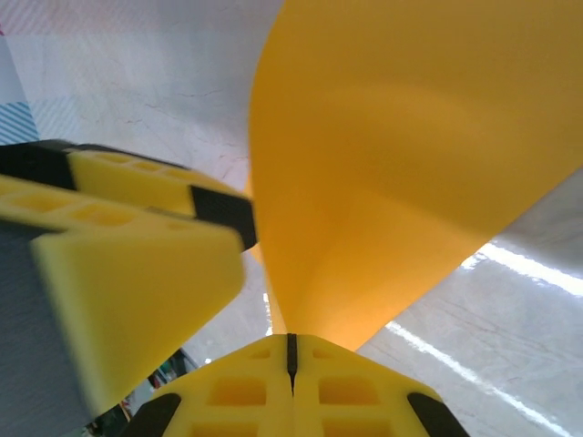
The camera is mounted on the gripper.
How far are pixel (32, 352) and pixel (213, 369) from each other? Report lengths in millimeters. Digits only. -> 32
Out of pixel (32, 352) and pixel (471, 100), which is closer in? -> pixel (32, 352)
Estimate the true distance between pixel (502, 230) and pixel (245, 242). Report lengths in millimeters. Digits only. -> 75
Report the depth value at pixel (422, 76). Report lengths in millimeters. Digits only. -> 101
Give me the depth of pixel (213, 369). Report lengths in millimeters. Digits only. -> 72
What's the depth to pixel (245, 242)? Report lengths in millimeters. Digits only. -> 114
